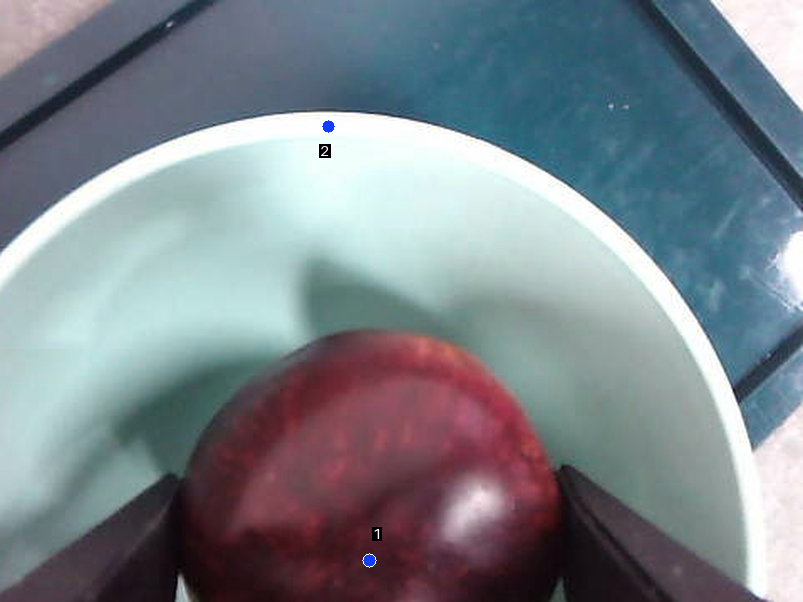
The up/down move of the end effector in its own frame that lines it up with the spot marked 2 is 0.057 m up.
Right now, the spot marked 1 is 0.030 m from the gripper tips.
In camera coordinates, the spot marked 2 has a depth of 0.112 m.
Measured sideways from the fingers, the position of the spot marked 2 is 0.008 m to the left.
